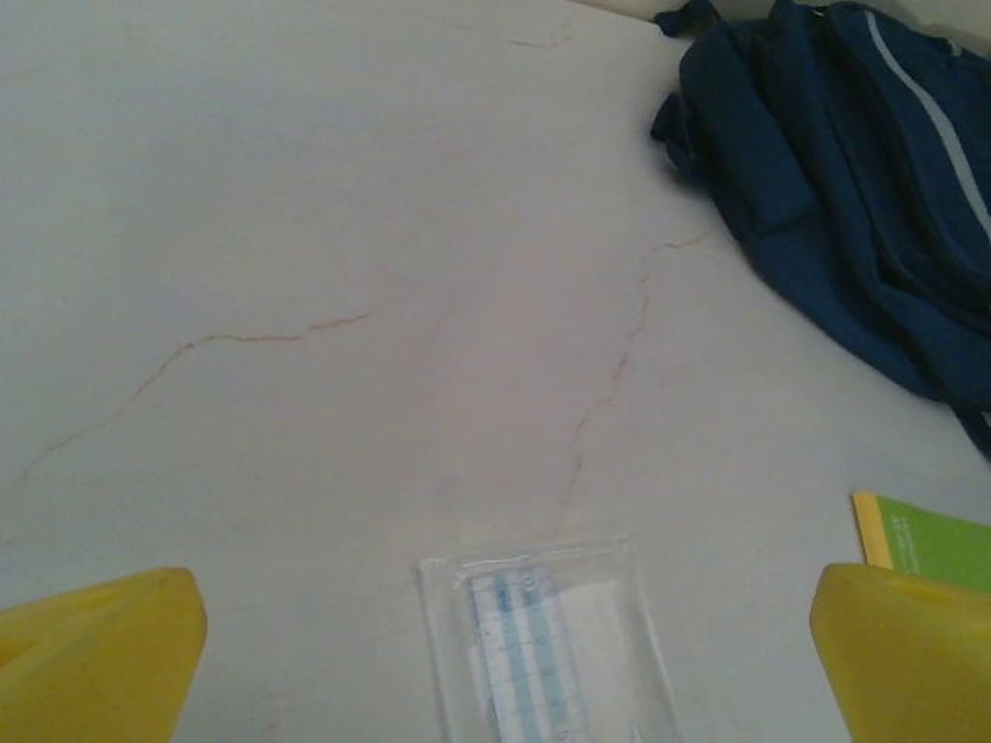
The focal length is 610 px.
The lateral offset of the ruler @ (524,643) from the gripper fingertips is 0.8 cm right.
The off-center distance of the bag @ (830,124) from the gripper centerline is 19.0 cm right.
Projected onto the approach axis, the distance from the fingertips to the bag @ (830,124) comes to 30.8 cm.
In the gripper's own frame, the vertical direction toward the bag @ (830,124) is up.
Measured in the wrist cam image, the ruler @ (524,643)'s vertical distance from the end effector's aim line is 10.5 cm down.
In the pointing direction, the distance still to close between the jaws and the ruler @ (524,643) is 8.0 cm.
